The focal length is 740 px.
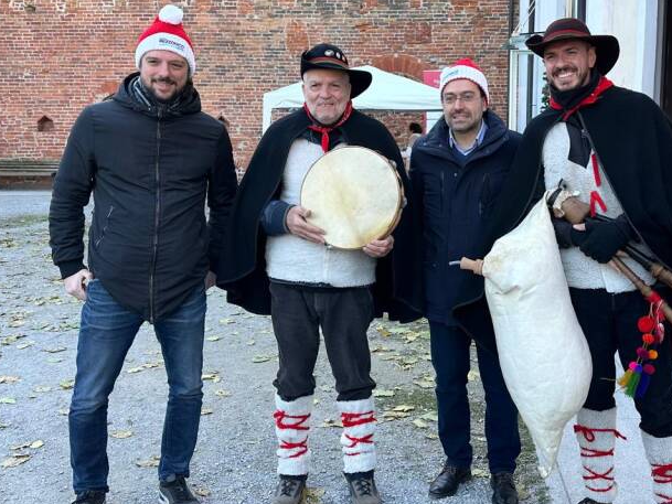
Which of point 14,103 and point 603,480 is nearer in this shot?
point 603,480

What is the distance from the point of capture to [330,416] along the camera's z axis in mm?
4332

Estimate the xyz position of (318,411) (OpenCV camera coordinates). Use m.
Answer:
(-0.09, 0.93, 4.41)

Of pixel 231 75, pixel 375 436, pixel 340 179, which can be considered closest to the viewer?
pixel 340 179

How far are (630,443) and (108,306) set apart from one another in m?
2.64

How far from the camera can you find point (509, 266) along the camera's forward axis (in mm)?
2563

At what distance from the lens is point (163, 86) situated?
3019 mm

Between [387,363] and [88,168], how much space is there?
9.40 ft

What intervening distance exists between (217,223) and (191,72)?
2.17 ft

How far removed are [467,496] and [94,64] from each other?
15.8m

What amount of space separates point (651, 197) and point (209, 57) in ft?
49.4

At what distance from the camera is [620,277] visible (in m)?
2.60

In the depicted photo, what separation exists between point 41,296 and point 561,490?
5.84 metres

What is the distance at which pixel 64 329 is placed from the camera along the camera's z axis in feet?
21.0

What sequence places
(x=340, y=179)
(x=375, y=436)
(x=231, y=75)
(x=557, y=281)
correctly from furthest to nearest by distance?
(x=231, y=75) → (x=375, y=436) → (x=340, y=179) → (x=557, y=281)

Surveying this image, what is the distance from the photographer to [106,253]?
3.05 metres

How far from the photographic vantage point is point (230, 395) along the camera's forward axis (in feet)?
15.7

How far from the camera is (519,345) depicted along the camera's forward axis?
261cm

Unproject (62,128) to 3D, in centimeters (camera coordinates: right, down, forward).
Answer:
(-618, -284, 1738)

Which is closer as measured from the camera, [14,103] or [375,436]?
[375,436]

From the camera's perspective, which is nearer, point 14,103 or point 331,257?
point 331,257

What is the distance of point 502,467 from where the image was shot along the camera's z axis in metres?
3.26

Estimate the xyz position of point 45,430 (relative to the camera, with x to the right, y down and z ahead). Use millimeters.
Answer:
(-1579, 974, 4313)
